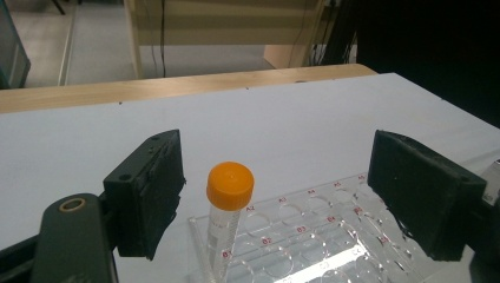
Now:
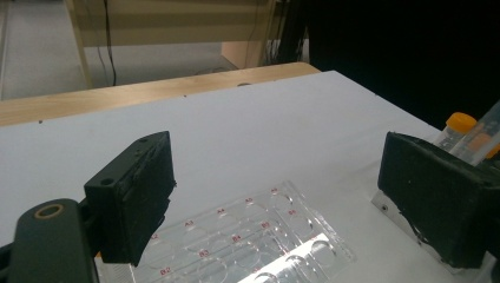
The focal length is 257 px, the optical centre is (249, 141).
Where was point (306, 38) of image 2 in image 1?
[354, 43]
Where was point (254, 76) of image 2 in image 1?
[310, 74]
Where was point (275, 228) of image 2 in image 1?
[340, 223]
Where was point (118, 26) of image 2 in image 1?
[171, 27]
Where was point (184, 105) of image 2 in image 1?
[241, 95]
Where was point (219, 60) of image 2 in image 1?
[261, 63]
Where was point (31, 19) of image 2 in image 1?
[95, 21]
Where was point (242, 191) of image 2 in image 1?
[303, 183]
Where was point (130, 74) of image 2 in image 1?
[176, 73]
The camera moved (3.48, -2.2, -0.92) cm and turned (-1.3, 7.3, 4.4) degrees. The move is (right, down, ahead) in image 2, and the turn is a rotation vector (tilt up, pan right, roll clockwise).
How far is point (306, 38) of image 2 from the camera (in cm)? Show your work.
Match in image 1: (354, 43)
Lens distortion: small
Without the rotation = (354, 43) rotated by (1.3, -7.3, -4.4) degrees = (311, 34)
Parallax in x = 311 - 306 = 5 px, too small to triangulate
Depth by eye ≈ 156.2 cm
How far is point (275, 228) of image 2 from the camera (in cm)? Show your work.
Match in image 1: (340, 223)
Lens distortion: small
Without the rotation = (340, 223) rotated by (1.3, -7.3, -4.4) degrees = (310, 208)
Parallax in x = 310 - 275 = 35 px
Pixels from centre = 310 - 249 = 61 px
Depth = (focal length · move right - pixels from centre · move ahead) / parallax = (257 · 3.48 - 61 · (-0.92)) / 35 = (894.36 - (-56.12)) / 35 = 950.48 / 35 = 27.2 cm
